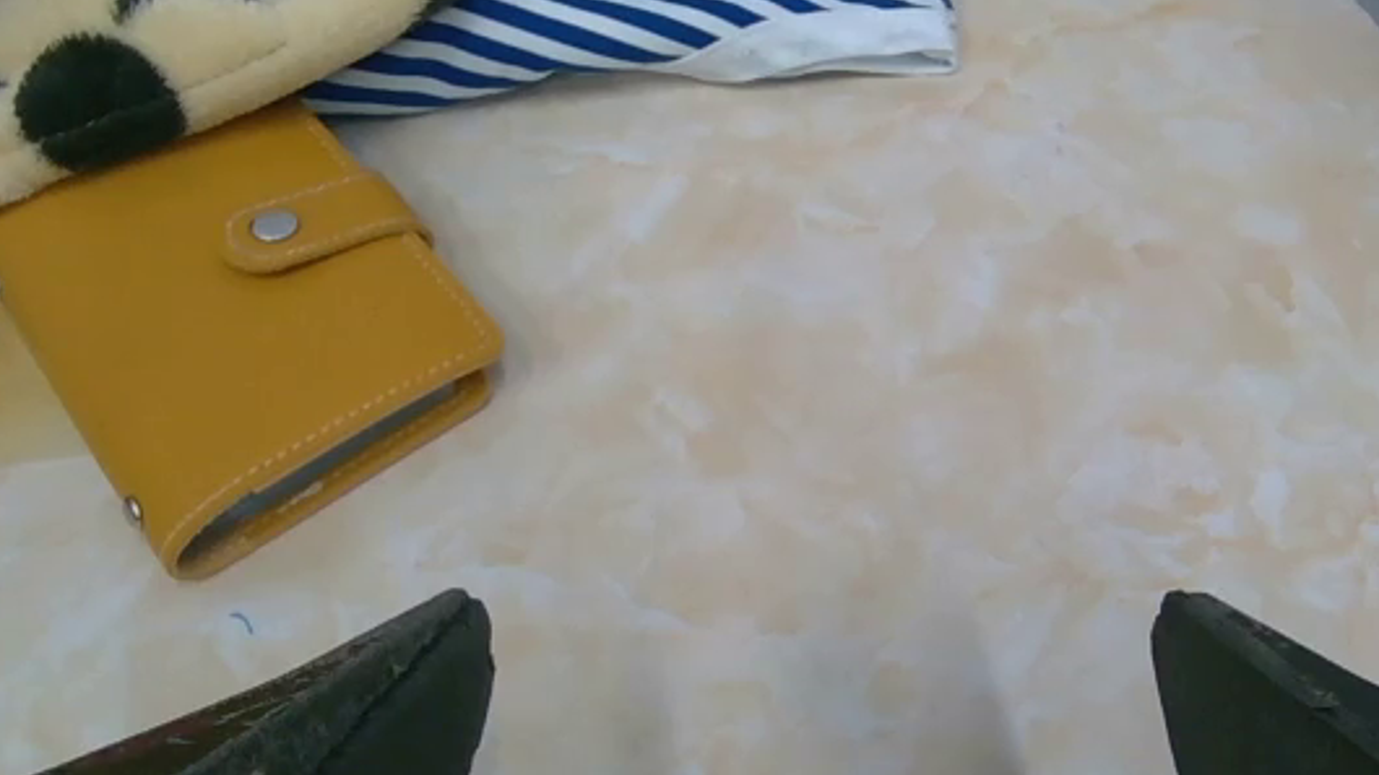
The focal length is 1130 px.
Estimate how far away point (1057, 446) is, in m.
0.246
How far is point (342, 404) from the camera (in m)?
0.223
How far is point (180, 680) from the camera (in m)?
0.212
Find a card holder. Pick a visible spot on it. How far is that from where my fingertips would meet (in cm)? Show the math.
Where the fingertips would meet: pixel (829, 615), depth ~ 14.9 cm
Card holder: pixel (264, 341), depth ~ 23.0 cm
Forward = object depth - fingertip depth = 23.0 - 14.9 = 8.1 cm
Right of the fingertips ~ -11.8 cm
Down from the fingertips ~ -4.5 cm
Total distance = sqrt(forward**2 + right**2 + down**2) = sqrt(8.1**2 + (-11.8)**2 + (-4.5)**2) = 15.0 cm
